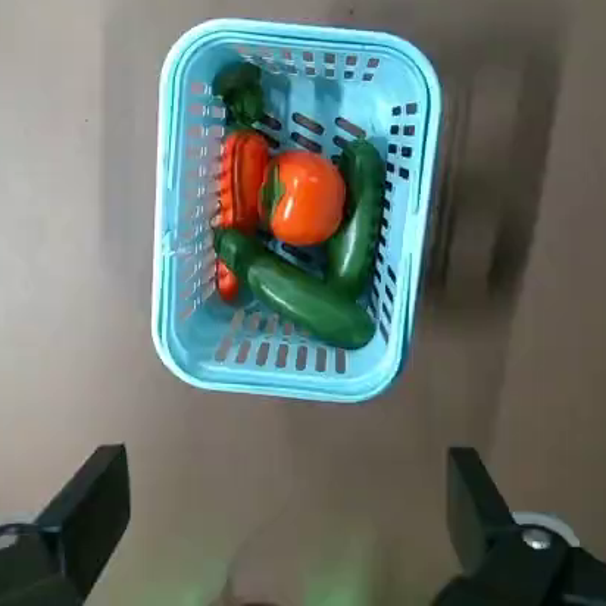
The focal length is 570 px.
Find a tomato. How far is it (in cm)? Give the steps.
Pixel: (303, 196)
Opposite edges: (302, 152), (302, 244)
Size in pixels = 244 - 152 = 92 px
Actual size ≈ 8.0 cm
Depth = focal length · actual size / size in pixels = 570 · 8.0 / 92 = 49.6 cm
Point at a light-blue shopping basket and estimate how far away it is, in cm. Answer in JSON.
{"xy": [181, 253], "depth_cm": 45.0}
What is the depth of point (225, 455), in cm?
62.8
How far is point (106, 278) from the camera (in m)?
0.587
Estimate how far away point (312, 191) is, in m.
0.479
